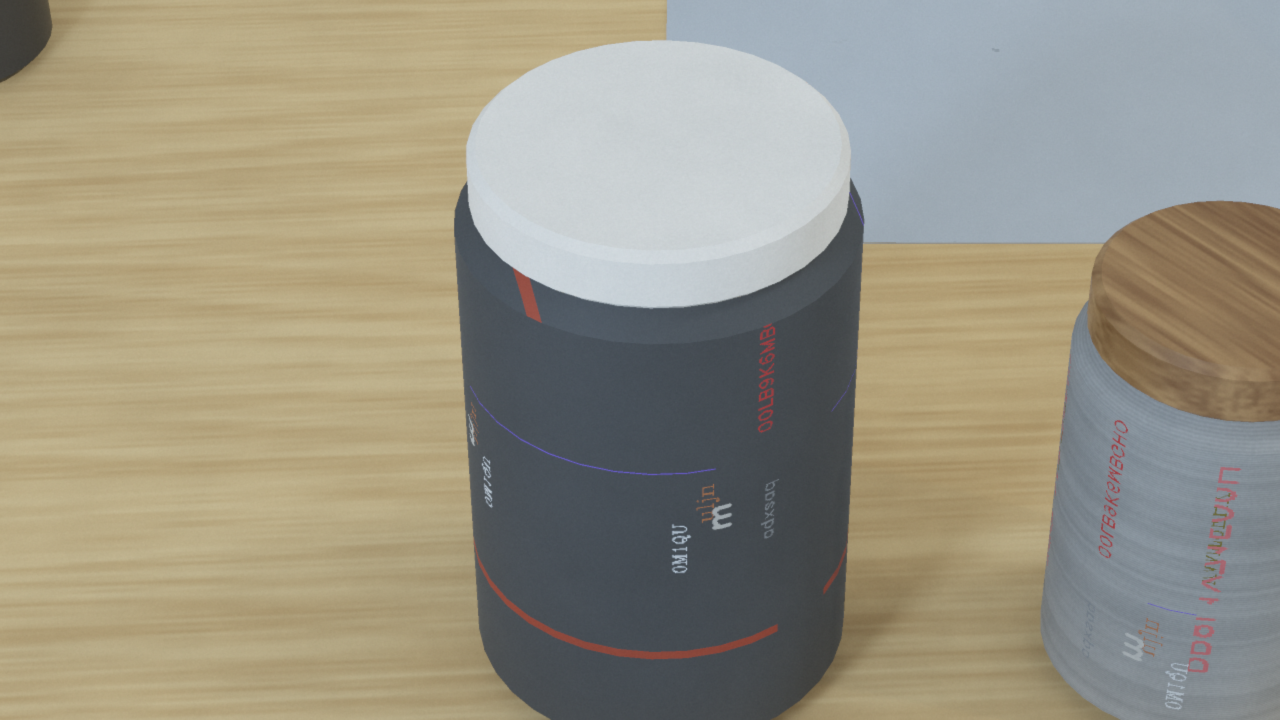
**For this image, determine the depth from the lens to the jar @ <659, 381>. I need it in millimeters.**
That's 586 mm.

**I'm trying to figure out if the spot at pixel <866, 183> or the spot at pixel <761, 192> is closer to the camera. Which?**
The spot at pixel <761, 192> is in front.

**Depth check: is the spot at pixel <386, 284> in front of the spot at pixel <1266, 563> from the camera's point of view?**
No

